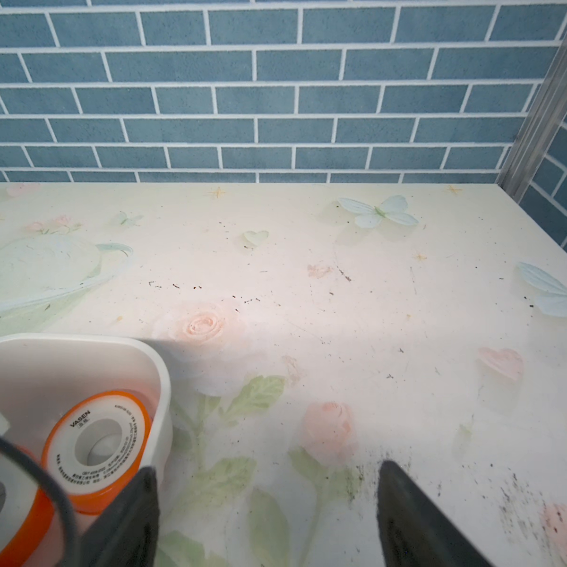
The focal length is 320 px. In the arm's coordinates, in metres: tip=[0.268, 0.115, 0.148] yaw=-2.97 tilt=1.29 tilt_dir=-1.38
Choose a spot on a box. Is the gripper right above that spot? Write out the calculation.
Box: pixel (162, 373)
Spot straight below the gripper: below the image
Offset right in the image ~ -0.069 m
Offset up in the image ~ 0.087 m
Image right, in the arm's axes = (cos(yaw), sin(yaw)) = (cos(-2.97), sin(-2.97)) = (-0.985, -0.171)
Image up, in the arm's axes = (-sin(yaw), cos(yaw)) = (0.171, -0.985)
Move = offset right * image right + offset up * image up = -0.069 * (-0.985, -0.171) + 0.087 * (0.171, -0.985) = (0.083, -0.074) m
Target = tip + move = (0.268, 0.115) + (0.083, -0.074) = (0.351, 0.041) m
Length of the move = sqrt(0.083**2 + (-0.074)**2) = 0.111 m
Lined up (within 0.02 m)? 0.111 >= 0.02, so no
